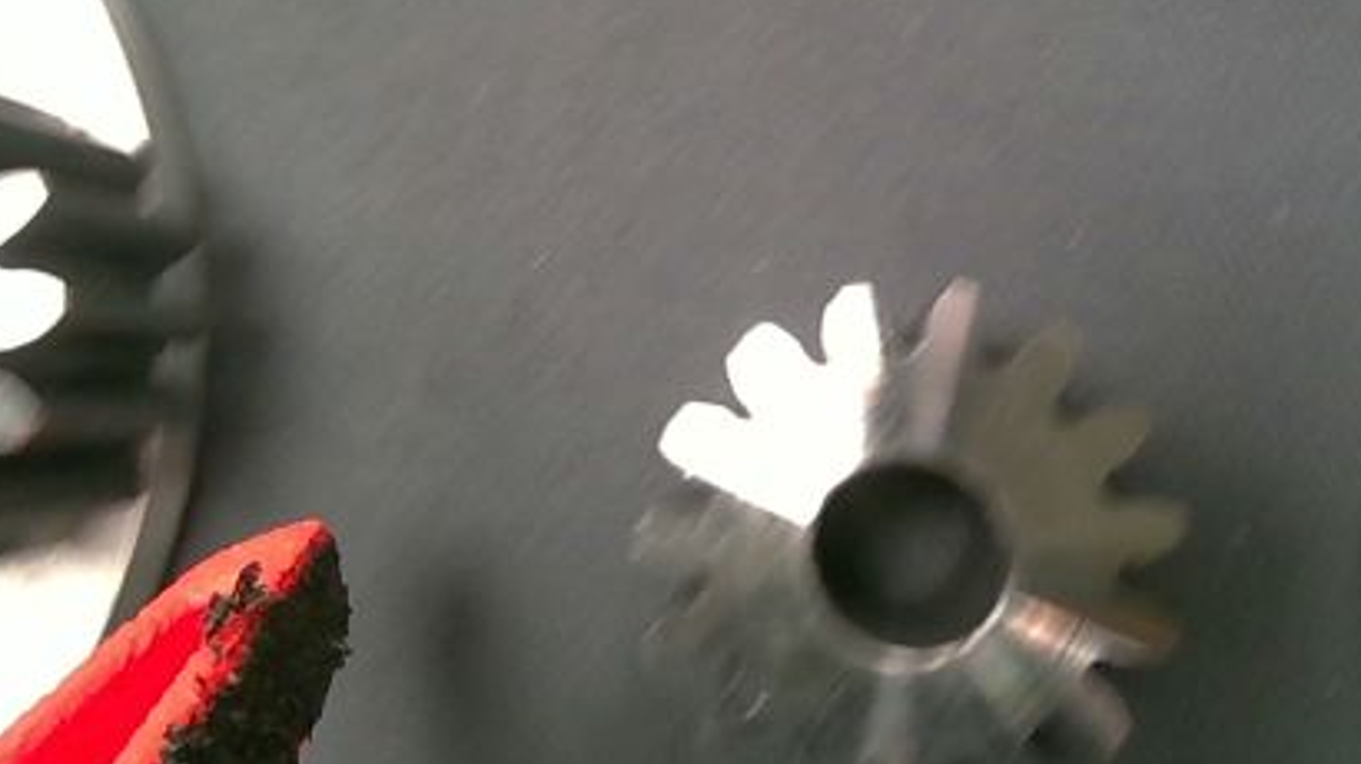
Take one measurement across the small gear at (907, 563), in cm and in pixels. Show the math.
Actual span ~ 3.6 cm
Edges: (735, 717), (1072, 417)
Span in the image = sqrt((1072 - 735)**2 + (717 - 417)**2) = 451 px
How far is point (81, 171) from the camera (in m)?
0.107
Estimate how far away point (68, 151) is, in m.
0.105
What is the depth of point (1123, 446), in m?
0.103
